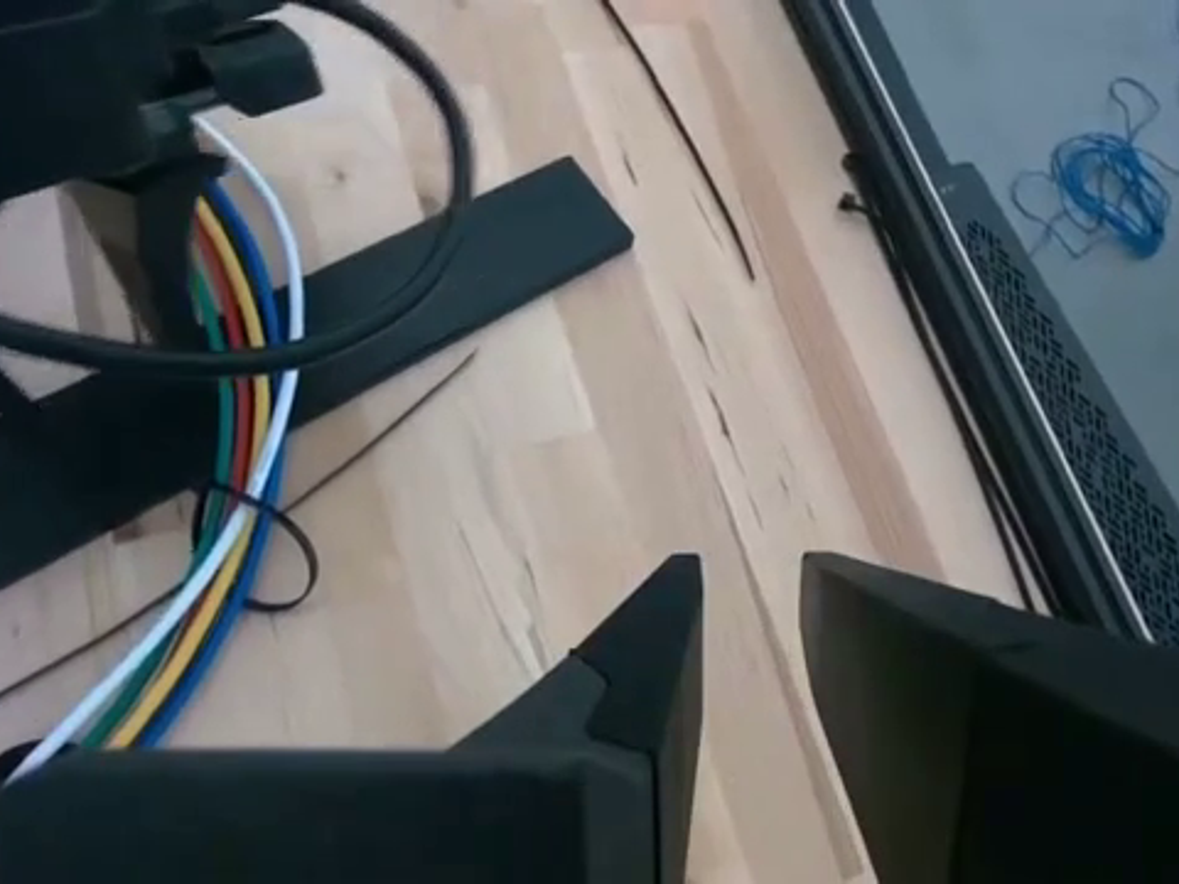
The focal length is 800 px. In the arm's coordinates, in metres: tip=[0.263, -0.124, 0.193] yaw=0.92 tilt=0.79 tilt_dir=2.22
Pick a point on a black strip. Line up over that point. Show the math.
Black strip: pixel (8, 494)
Spot straight below the gripper: (559, 705)
Gap right in the image ≈ -0.186 m
Gap up in the image ≈ 0.061 m
Image right, in the arm's axes = (cos(yaw), sin(yaw)) = (cos(0.92), sin(0.92)) = (0.606, 0.796)
Image up, in the arm's axes = (-sin(yaw), cos(yaw)) = (-0.796, 0.606)
Move = gap right × image right + gap up × image up = -0.186 × (0.606, 0.796) + 0.061 × (-0.796, 0.606) = (-0.161, -0.111) m
New position = tip + move = (0.263, -0.124) + (-0.161, -0.111) = (0.102, -0.235) m
Distance to move = √((-0.161)² + (-0.111)²) = 0.196 m
Already lined up (within 0.02 m)? 0.196 ≥ 0.02, so no
